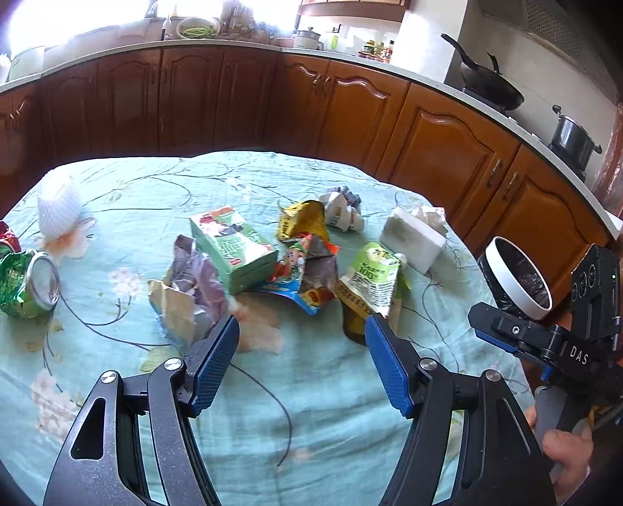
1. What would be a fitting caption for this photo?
A black gripper with blue pads faces crumpled wrappers and other litter on a floral-covered table in a kitchen with wooden cabinets.
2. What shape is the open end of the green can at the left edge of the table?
The open end of the can is round.
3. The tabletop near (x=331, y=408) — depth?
14.7 cm, roughly.
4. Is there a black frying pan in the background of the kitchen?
Yes, a black frying pan is in the background at the upper right.
